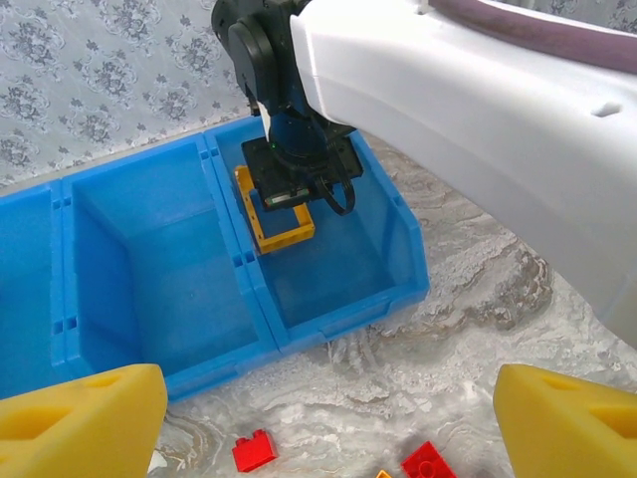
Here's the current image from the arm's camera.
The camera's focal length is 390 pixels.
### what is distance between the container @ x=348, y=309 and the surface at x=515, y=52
27.6cm.

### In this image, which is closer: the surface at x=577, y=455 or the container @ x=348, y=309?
The surface at x=577, y=455.

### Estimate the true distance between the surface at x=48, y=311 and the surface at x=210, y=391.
22.1cm.

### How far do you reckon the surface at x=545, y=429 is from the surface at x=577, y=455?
0.9cm.

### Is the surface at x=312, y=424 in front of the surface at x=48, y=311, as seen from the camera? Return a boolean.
True

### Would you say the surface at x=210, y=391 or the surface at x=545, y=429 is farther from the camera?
The surface at x=210, y=391.

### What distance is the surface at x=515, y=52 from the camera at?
11.4cm.

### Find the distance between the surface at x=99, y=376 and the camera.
8.3cm.

